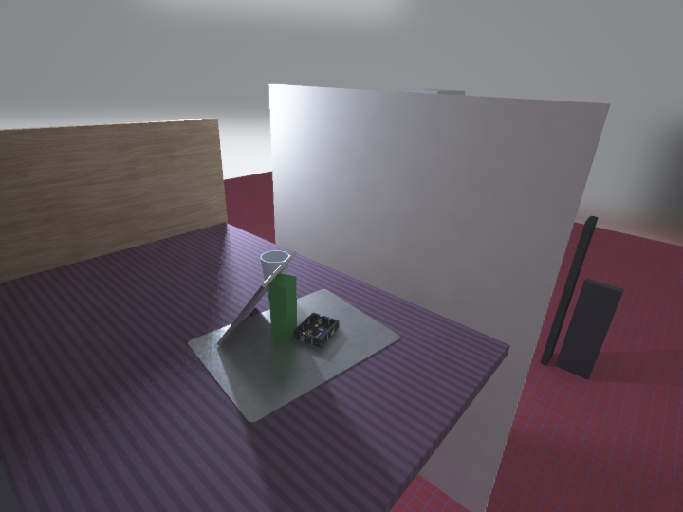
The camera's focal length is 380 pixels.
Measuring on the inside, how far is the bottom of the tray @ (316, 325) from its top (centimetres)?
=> 1.4 centimetres
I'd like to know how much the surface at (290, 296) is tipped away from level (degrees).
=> 90°
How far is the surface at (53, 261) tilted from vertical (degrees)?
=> 0°
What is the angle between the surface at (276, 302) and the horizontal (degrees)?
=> 90°
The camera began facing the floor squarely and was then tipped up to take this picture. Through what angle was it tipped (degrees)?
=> 65°
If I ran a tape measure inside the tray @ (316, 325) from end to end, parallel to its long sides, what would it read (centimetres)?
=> 6.8 centimetres
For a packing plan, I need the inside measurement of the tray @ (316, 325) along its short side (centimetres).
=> 5.5 centimetres
